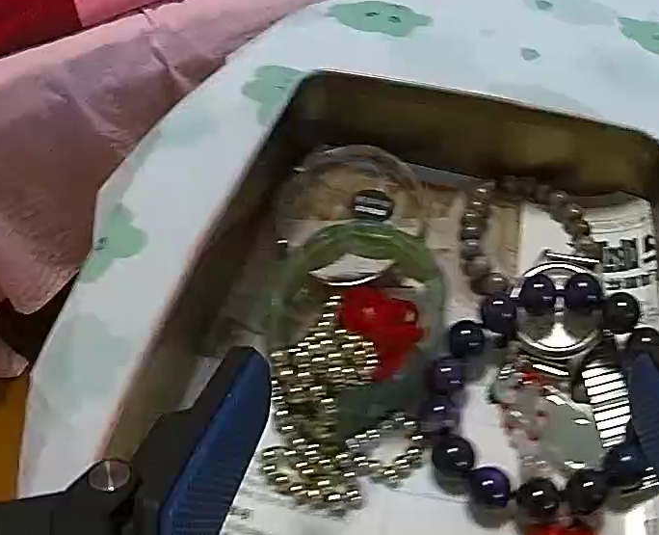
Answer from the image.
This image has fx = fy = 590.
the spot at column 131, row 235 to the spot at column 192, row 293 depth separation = 6.7 cm
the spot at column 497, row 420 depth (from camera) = 17.8 cm
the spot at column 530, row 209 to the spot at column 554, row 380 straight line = 8.4 cm
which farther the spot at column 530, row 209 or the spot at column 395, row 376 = The spot at column 530, row 209
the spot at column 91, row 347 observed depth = 20.7 cm
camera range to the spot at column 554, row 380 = 17.9 cm
